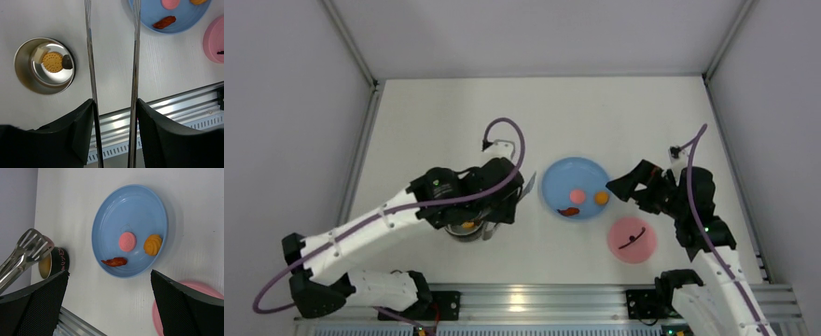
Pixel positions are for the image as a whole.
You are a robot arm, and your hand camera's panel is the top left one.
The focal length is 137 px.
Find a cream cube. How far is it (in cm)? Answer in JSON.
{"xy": [39, 53], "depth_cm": 30.2}
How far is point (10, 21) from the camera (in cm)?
30.4
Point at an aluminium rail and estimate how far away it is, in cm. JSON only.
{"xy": [175, 105], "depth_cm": 38.9}
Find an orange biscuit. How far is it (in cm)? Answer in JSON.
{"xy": [52, 62], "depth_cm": 31.8}
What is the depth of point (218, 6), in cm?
33.5
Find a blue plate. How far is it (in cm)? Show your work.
Pixel: (182, 27)
Endpoints: (141, 17), (201, 17)
Span in the image = 201 - 141 = 60 px
True span ≈ 13.9 cm
Depth = focal length * true span / span in the image = 137 * 13.9 / 60 = 31.7 cm
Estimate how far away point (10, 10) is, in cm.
29.9
